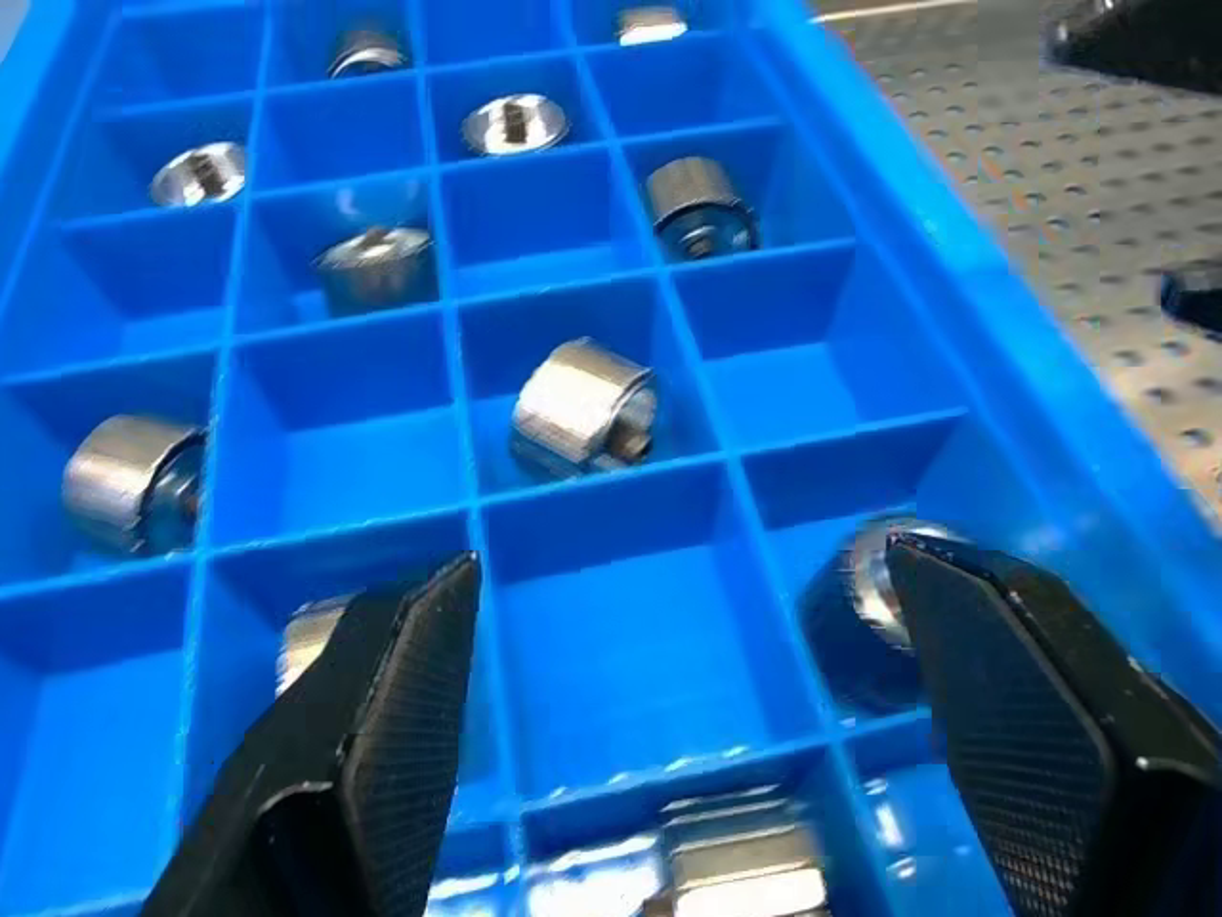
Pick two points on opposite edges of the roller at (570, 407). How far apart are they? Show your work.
True size ≈ 3.3 cm
Endpoints: (514, 407), (655, 407)
Size in the image = 655 − 514 = 141 px
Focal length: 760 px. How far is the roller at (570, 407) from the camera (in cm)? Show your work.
Depth = focal length × true size ÷ size in the image = 760 × 3.3 ÷ 141 = 17.8 cm
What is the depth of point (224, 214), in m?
0.189
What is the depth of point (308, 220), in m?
0.196
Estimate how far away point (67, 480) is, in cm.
15.7
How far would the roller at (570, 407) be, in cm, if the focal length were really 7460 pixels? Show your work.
Depth = focal length × true size ÷ size in the image = 7460 × 3.3 ÷ 141 = 174.6 cm
